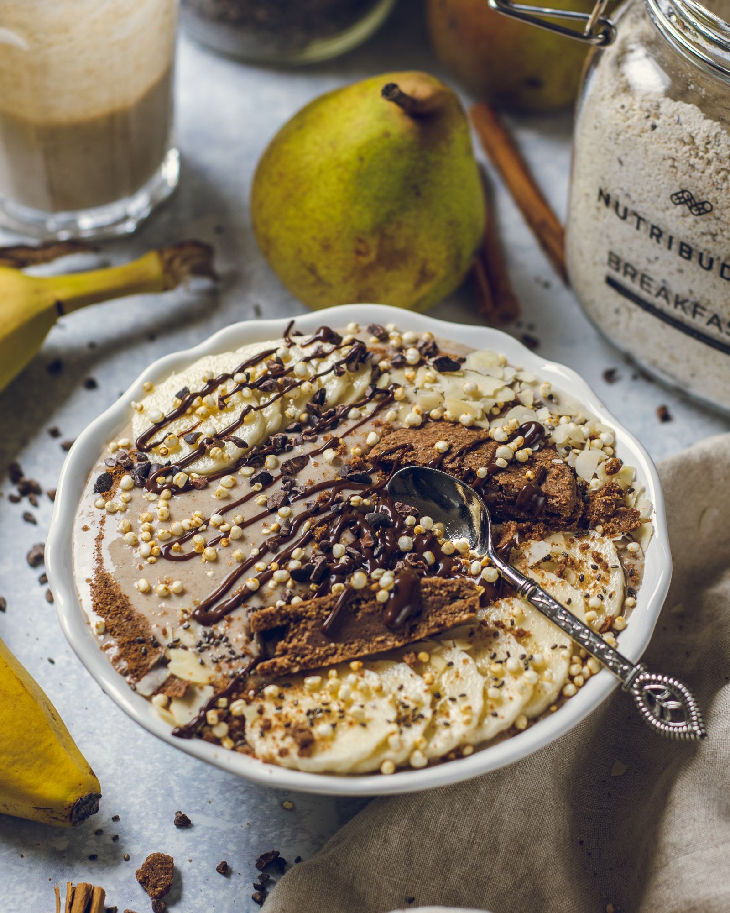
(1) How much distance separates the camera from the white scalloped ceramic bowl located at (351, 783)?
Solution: 35.8 cm.
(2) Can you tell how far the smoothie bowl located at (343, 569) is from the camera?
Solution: 38.7 cm.
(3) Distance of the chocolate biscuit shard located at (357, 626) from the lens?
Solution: 37.6 cm.
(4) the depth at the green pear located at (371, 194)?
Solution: 46.4 cm.
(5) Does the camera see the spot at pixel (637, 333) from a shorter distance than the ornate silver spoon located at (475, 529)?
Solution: No.
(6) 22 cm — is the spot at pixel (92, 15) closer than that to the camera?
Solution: No.
